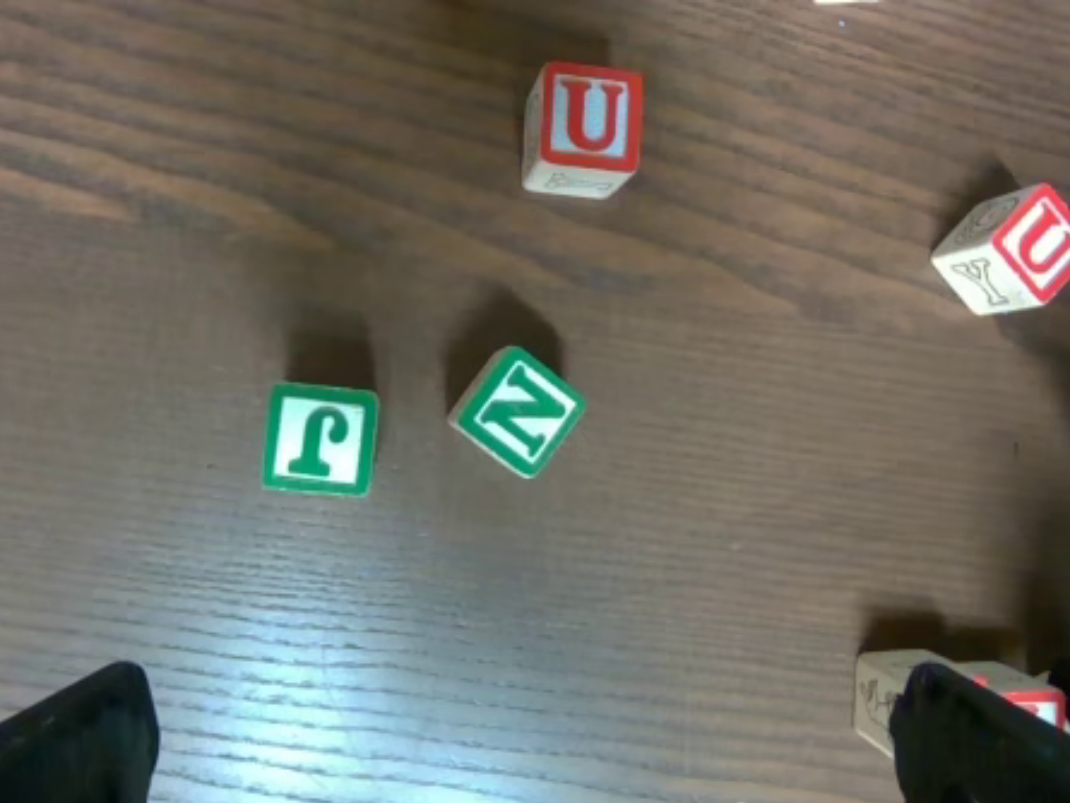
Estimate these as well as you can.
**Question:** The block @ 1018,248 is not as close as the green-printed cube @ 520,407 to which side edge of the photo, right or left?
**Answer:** Left.

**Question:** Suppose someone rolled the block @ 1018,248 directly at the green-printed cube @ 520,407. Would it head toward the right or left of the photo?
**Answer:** Left.

